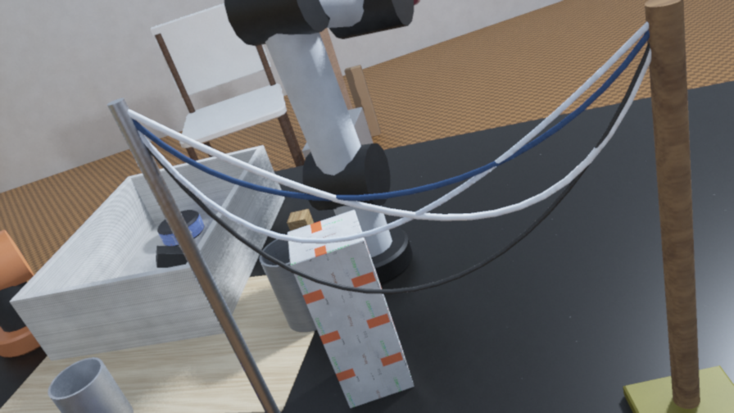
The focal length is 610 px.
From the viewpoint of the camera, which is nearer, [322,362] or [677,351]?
[677,351]

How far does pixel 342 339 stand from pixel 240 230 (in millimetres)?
414

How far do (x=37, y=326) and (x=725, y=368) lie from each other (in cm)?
91.0

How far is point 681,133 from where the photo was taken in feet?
1.415

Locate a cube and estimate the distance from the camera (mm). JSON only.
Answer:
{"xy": [300, 220], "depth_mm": 1062}

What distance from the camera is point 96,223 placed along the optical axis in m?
1.111

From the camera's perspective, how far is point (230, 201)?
0.997m

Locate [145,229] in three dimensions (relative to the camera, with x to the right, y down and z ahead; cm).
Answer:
(-45.2, 4.6, 125.4)

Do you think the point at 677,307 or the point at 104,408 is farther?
the point at 104,408

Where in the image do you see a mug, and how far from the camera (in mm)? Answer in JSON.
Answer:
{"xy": [92, 395], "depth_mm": 738}

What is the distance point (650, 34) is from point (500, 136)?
2.622 feet

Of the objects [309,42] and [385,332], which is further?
[309,42]

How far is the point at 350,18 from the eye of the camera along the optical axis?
76.7 centimetres

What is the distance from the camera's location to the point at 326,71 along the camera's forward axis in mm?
764

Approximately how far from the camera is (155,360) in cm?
88.5

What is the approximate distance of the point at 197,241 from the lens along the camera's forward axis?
1.173m

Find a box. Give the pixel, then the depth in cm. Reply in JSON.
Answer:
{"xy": [348, 314], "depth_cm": 64.1}

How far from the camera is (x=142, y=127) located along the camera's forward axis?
434mm

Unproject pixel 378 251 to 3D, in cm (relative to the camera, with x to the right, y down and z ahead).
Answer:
(1.7, 6.5, 89.2)

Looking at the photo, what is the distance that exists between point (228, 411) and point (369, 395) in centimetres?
18.4
